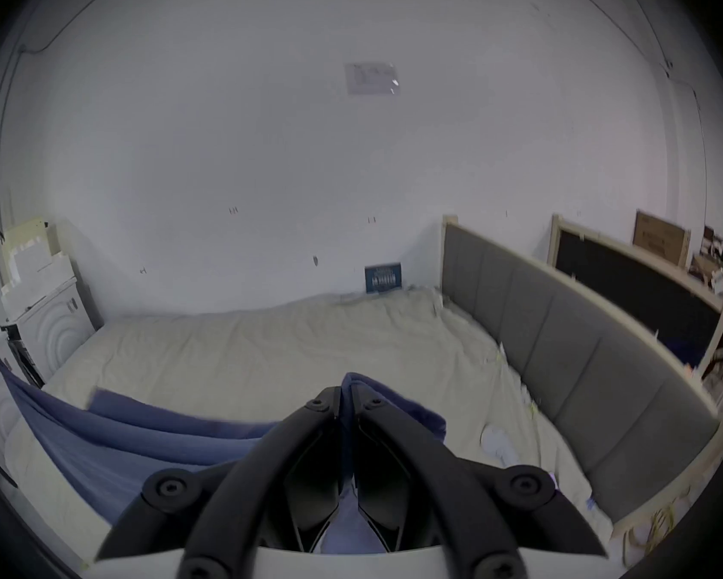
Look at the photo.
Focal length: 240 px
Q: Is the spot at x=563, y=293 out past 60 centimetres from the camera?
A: No.
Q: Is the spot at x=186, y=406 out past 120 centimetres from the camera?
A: No.
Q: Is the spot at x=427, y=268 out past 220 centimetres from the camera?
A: No.
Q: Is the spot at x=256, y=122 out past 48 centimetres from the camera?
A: Yes.
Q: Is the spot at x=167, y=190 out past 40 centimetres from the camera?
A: Yes.
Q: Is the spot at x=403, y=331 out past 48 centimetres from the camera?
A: Yes.
